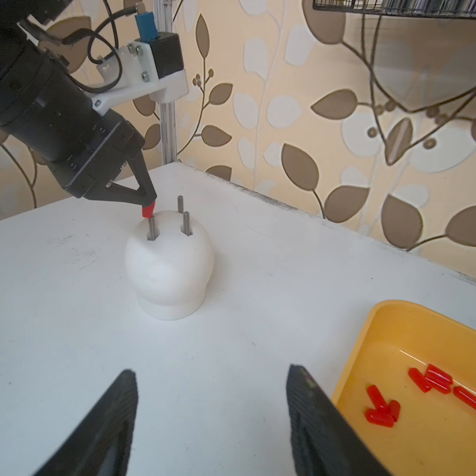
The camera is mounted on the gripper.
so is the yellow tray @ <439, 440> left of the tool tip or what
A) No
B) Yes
A) No
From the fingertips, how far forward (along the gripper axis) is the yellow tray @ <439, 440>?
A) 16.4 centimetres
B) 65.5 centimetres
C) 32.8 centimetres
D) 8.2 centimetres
D) 8.2 centimetres
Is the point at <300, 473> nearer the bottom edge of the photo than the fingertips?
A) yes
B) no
A) yes
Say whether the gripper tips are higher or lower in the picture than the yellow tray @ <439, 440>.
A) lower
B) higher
B) higher
